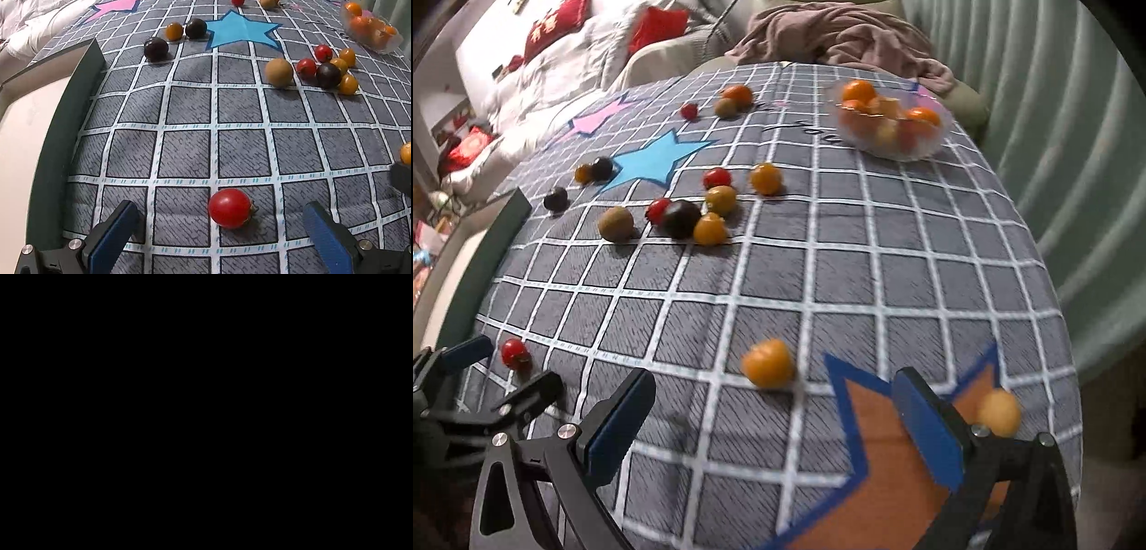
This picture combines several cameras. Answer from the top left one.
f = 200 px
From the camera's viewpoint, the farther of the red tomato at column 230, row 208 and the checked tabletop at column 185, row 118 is the checked tabletop.
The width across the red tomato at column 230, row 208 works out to 23 mm.
